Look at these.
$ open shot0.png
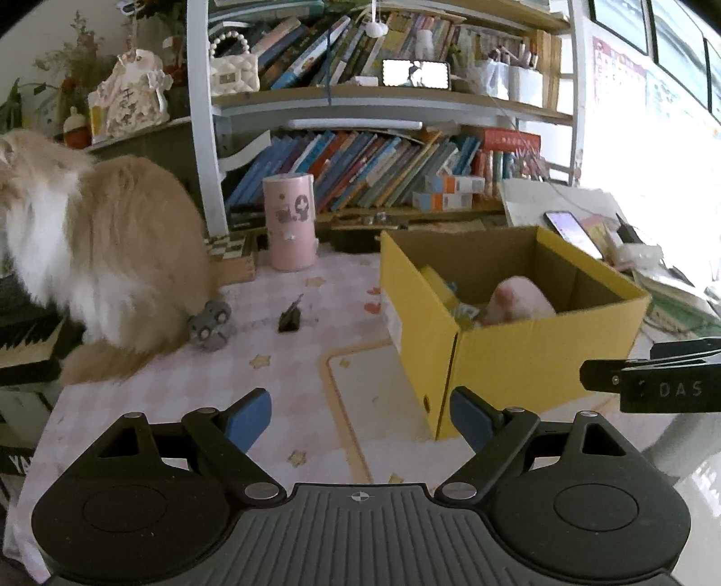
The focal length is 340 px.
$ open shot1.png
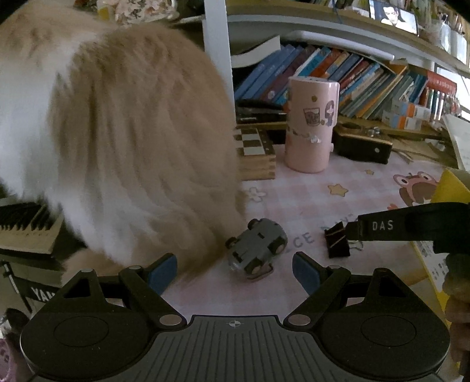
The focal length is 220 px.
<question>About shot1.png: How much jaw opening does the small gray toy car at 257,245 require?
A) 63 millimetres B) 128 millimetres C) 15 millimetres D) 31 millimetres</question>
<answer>A</answer>
